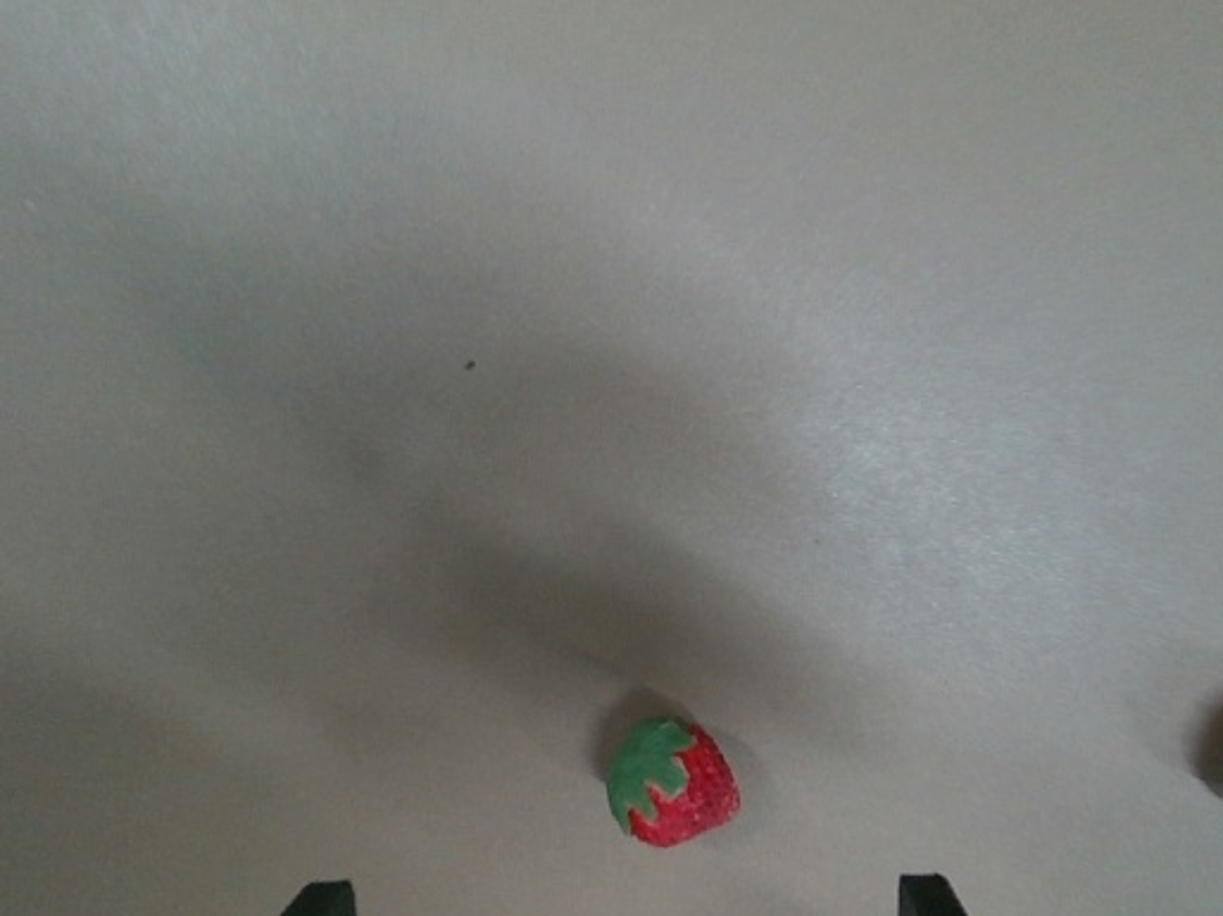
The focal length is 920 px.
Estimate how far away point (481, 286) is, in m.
0.22
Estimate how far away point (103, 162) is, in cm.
21.9
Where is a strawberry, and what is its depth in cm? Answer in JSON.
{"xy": [672, 788], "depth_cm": 22.2}
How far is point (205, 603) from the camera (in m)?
0.24
